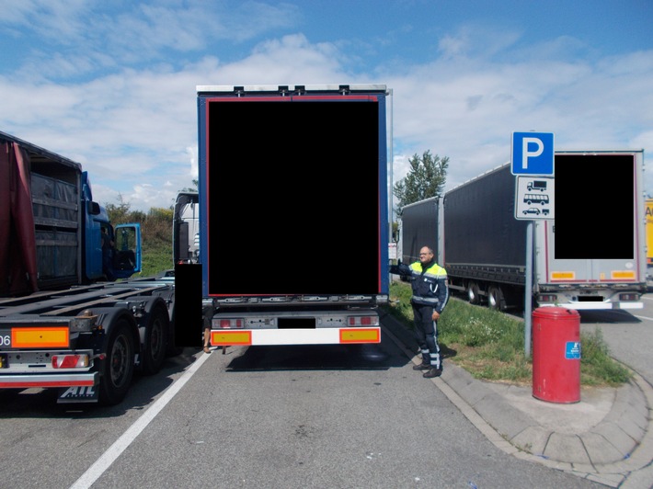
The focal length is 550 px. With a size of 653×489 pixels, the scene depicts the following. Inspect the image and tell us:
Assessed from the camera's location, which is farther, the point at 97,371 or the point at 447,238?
the point at 447,238

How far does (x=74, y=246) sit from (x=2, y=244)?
6.96ft

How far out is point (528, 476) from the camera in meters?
4.13

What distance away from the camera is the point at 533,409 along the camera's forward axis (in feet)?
17.7

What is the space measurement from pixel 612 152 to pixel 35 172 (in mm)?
10665

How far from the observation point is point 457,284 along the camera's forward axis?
18.7 meters

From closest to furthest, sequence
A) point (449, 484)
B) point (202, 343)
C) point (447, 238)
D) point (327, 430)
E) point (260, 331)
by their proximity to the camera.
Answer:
point (449, 484), point (327, 430), point (260, 331), point (202, 343), point (447, 238)

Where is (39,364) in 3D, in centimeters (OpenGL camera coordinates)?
(-284, -119, -544)

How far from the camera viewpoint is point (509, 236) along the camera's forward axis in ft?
41.9

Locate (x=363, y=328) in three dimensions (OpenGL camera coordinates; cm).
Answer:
(49, -111, -723)

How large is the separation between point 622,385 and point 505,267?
276 inches

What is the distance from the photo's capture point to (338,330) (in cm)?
721

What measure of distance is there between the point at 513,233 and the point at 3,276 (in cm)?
1002

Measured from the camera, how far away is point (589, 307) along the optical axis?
11688 mm

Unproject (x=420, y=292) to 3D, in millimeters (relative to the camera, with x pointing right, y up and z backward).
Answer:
(1287, -659, -7504)

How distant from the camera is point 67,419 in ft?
18.4

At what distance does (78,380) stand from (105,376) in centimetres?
34

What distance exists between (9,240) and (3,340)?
179cm

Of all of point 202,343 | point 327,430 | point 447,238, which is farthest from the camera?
point 447,238

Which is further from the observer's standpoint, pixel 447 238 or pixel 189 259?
pixel 447 238

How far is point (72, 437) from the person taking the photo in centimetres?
504

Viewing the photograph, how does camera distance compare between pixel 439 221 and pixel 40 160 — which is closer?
pixel 40 160

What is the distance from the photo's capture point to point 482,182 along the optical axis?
14531 millimetres
